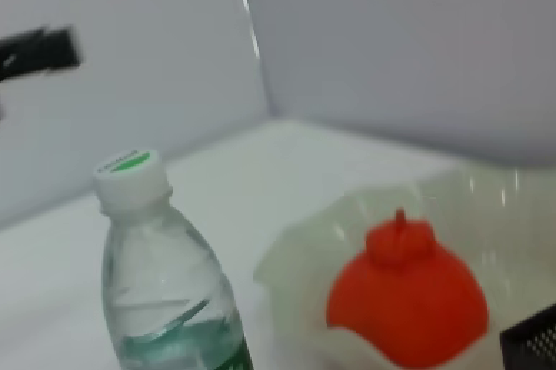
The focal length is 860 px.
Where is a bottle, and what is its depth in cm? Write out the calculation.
Position in the image: (183, 360)
Edges: (116, 354), (239, 317)
Size in the image = sqrt((239 - 116)^2 + (354 - 317)^2) = 128 px
True size ≈ 5.8 cm
Distance = focal length * true size / size in the image = 860 * 5.8 / 128 = 39.0 cm
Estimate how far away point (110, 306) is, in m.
0.386
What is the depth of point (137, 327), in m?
0.376
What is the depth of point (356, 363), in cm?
45.2
